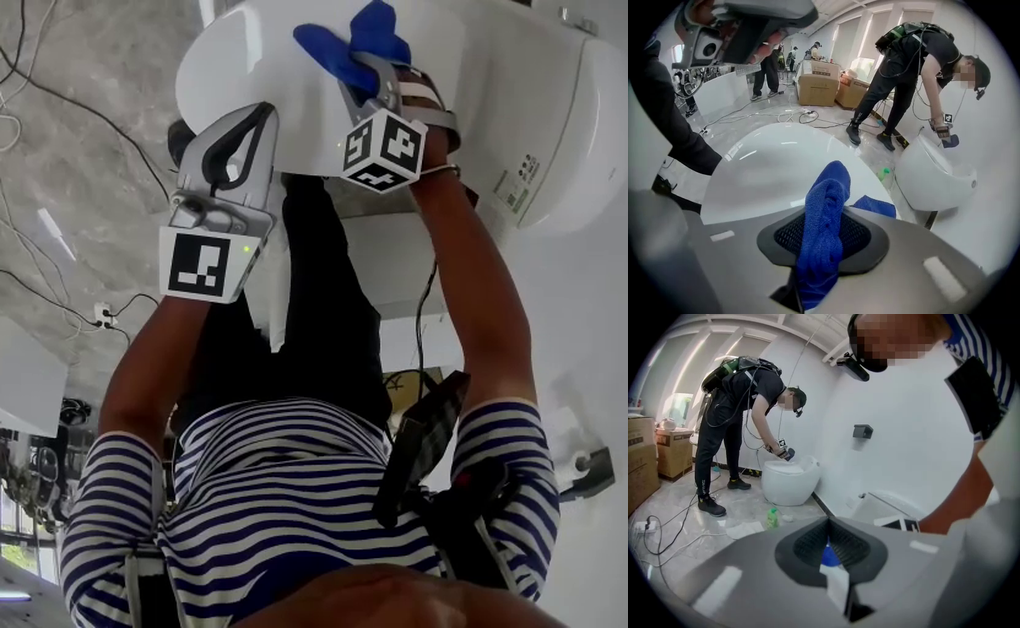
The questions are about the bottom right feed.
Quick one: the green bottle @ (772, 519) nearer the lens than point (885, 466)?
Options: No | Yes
Yes

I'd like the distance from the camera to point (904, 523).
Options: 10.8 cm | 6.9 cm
10.8 cm

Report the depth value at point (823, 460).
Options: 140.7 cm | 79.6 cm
140.7 cm

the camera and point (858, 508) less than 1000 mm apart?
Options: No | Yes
Yes

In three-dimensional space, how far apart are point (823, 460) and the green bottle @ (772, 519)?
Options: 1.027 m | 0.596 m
1.027 m

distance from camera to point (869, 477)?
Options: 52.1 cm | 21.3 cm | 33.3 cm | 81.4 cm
81.4 cm

